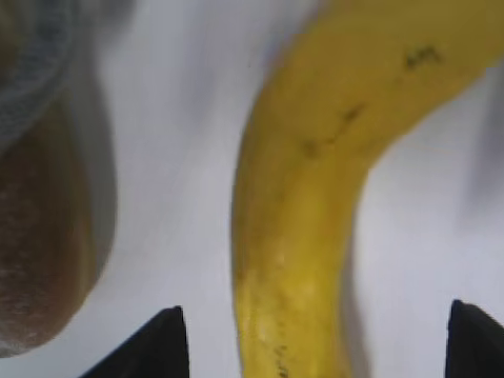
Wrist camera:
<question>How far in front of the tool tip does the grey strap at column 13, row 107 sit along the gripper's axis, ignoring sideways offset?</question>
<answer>About 3.2 cm</answer>
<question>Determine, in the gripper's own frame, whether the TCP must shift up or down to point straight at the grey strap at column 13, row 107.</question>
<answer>Up</answer>
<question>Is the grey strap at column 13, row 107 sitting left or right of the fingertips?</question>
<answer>Left</answer>
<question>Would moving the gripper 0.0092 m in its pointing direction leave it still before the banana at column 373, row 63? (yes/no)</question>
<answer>Yes</answer>
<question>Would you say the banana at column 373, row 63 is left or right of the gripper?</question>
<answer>Right</answer>
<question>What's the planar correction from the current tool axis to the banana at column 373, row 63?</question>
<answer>Right: 1.3 cm; up: 6.0 cm</answer>
